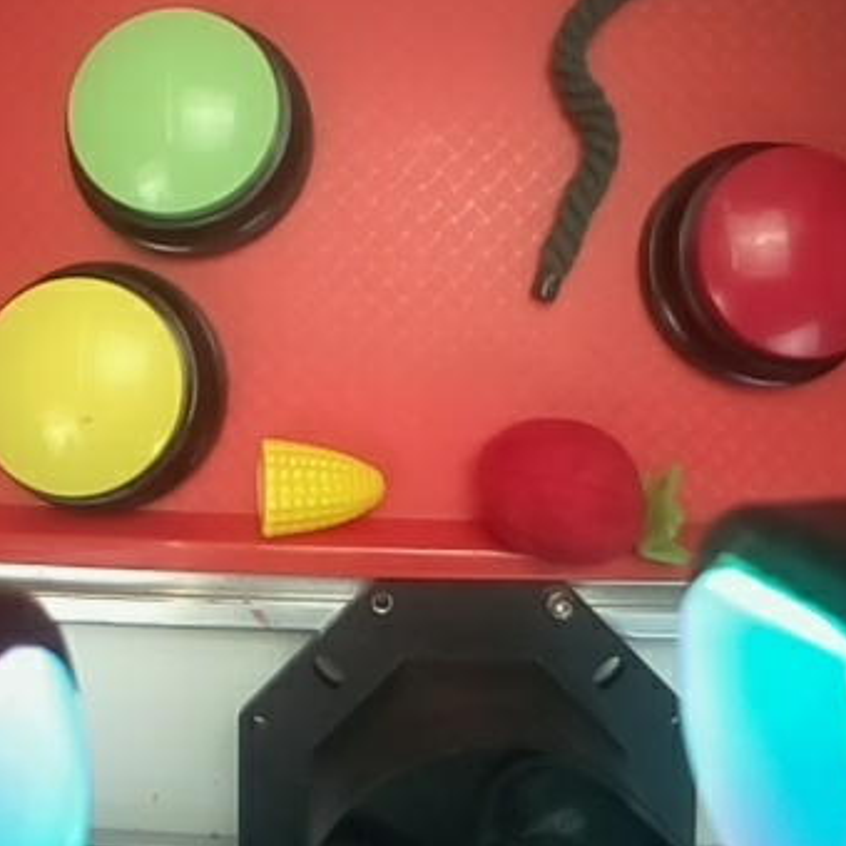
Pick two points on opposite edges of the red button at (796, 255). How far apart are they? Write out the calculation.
Real span ≈ 7.0 cm
Edges: (769, 352), (825, 153)
Span in the image = √((825 - 769)² + (352 - 153)²) = 207 px
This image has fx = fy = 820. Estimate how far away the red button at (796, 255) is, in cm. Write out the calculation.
Depth = focal length · real span / span in the image = 820 · 7.0 / 207 = 27.7 cm
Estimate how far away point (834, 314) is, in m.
0.260
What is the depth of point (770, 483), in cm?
29.1
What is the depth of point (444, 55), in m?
0.301
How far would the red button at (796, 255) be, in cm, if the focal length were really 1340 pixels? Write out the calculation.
Depth = focal length · real span / span in the image = 1340 · 7.0 / 207 = 45.3 cm
